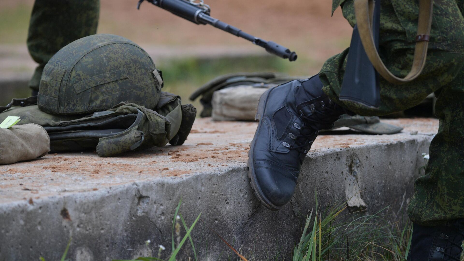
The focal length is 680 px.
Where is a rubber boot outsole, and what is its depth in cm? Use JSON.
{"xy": [250, 154], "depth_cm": 145.2}
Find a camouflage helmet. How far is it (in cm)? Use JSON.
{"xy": [98, 76], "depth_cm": 165.3}
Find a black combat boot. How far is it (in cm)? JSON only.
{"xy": [287, 136], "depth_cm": 145.9}
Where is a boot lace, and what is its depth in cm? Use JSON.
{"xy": [312, 126], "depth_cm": 146.6}
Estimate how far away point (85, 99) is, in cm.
165.2
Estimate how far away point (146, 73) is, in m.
1.731
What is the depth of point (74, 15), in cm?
236.3
